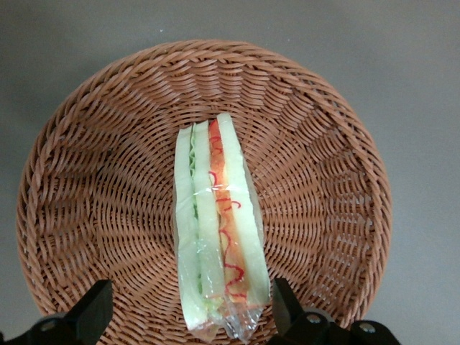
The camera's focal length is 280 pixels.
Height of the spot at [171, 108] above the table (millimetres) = 16
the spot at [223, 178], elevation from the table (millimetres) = 84
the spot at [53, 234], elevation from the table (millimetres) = 38
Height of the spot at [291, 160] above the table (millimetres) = 17
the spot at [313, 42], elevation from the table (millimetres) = 0
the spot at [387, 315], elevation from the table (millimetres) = 0
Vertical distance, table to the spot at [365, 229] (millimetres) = 51
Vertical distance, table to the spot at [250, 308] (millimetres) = 126
